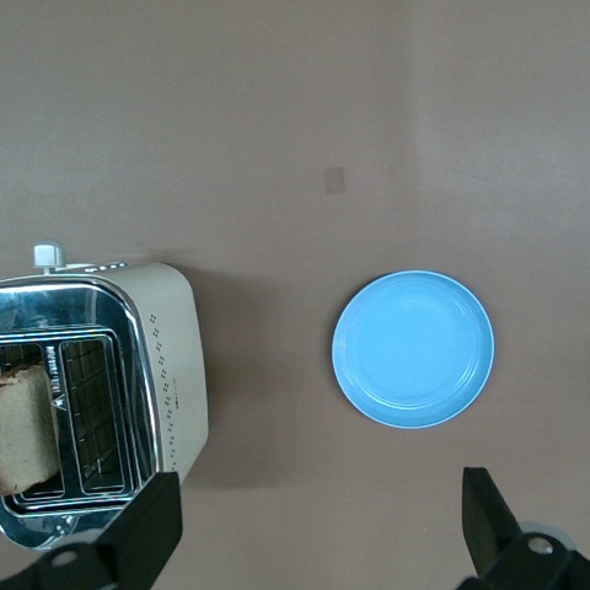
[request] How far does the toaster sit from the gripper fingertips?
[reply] 308 mm.
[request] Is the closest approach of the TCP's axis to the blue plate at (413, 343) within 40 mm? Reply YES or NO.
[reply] NO.
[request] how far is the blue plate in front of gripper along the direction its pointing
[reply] 429 mm.
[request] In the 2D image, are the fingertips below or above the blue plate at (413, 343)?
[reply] Below.
